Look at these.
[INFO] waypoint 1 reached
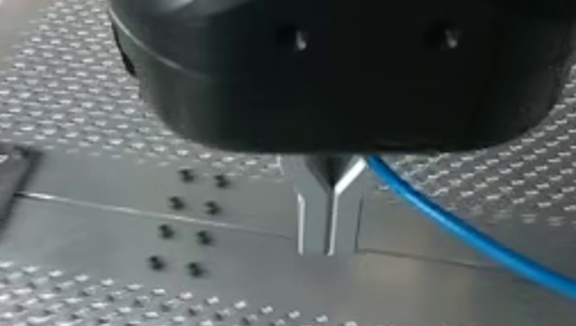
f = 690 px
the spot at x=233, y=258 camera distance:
20.4in
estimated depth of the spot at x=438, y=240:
20.9in
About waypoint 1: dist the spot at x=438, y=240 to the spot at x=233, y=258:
6.2in
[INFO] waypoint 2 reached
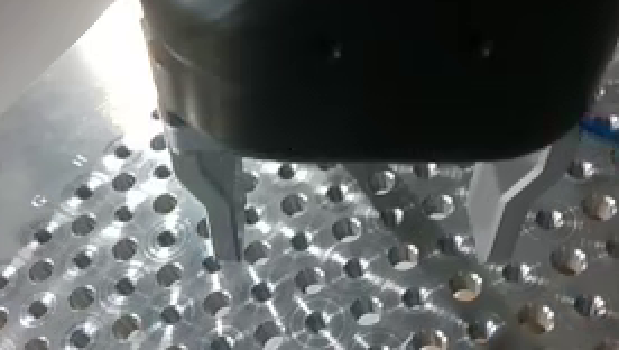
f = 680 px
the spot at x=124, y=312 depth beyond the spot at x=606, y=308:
1.1in
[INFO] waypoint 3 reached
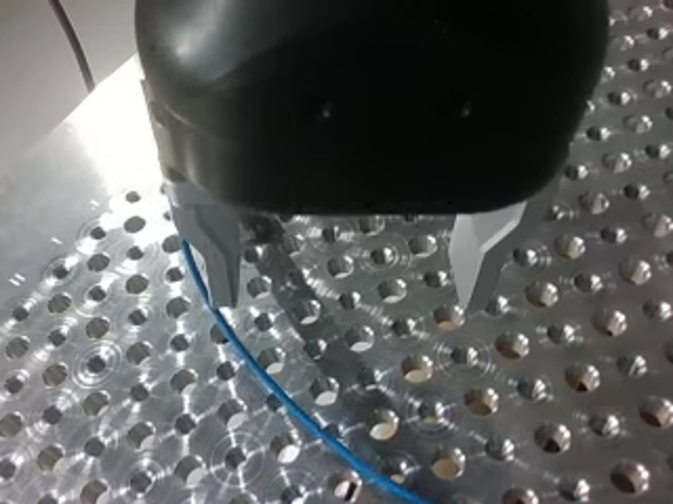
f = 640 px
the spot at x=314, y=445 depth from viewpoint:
7.1in
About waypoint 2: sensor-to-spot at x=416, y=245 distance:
7.8in
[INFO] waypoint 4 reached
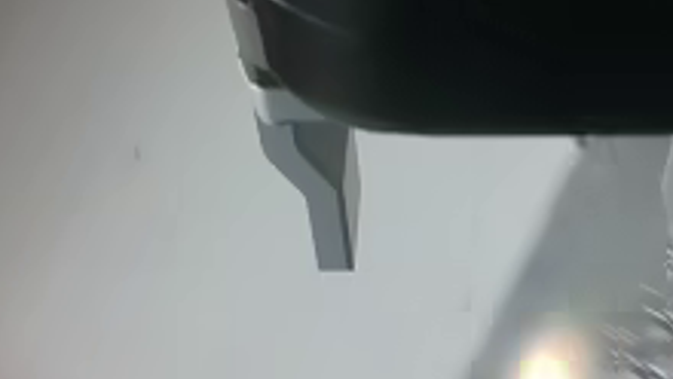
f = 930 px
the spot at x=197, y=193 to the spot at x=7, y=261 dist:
12.0in
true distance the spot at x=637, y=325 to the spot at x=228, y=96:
43.9in
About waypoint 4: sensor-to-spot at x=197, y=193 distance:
52.1in
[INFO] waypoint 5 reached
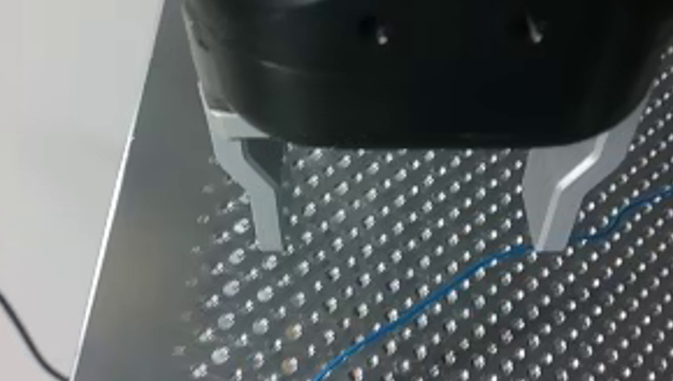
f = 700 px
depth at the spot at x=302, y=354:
16.1in
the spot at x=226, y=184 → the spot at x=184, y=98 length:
2.5in
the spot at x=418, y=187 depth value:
18.7in
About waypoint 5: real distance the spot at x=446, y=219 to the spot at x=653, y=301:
6.5in
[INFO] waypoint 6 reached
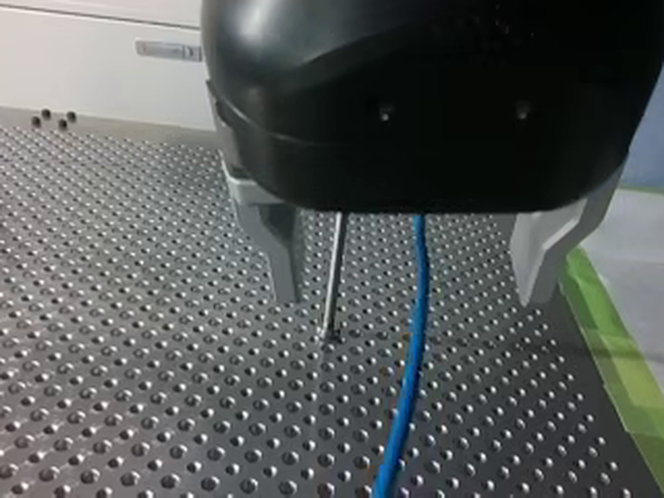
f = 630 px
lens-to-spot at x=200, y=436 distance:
14.1in
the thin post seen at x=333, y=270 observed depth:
16.8in
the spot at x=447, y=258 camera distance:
22.6in
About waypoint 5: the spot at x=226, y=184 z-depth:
17.1in
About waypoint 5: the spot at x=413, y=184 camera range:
18.7in
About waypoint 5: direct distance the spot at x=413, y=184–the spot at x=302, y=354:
5.5in
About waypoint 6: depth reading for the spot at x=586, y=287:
21.8in
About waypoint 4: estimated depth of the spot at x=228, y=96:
54.7in
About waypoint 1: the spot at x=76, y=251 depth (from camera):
20.5in
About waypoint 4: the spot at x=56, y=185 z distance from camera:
56.7in
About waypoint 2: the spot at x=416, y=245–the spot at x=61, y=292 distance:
4.4in
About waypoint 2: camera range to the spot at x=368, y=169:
8.6in
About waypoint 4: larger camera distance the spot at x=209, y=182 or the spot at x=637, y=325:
the spot at x=209, y=182
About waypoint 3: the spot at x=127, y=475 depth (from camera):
7.1in
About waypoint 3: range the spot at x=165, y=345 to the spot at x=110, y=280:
1.5in
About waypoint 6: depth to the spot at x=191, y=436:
14.0in
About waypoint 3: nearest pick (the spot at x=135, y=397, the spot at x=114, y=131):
the spot at x=135, y=397
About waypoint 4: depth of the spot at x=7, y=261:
55.3in
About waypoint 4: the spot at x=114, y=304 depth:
50.9in
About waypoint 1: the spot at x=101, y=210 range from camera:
21.5in
